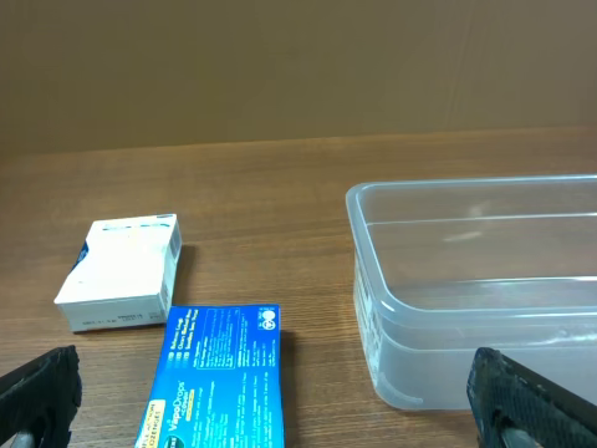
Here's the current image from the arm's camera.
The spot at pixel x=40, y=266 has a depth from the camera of 380 mm.
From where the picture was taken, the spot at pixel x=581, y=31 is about 566 mm away.
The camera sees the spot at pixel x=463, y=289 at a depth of 349 mm.
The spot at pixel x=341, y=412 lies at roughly 258 mm from the camera.
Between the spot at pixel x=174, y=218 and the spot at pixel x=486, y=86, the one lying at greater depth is the spot at pixel x=486, y=86.
